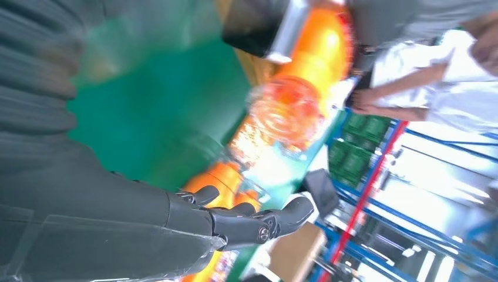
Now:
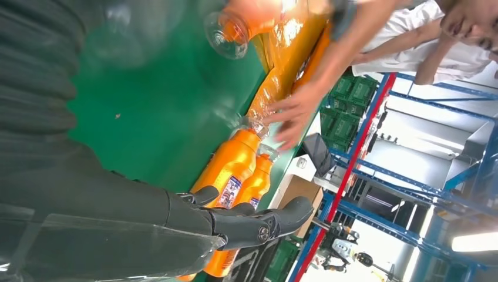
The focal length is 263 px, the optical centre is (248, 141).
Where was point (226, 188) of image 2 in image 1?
hidden
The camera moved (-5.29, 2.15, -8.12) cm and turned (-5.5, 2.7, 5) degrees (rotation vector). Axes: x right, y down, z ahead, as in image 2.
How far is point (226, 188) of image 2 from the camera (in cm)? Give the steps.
In image 1: hidden, so can't triangulate
Estimated depth ≈ 47.2 cm
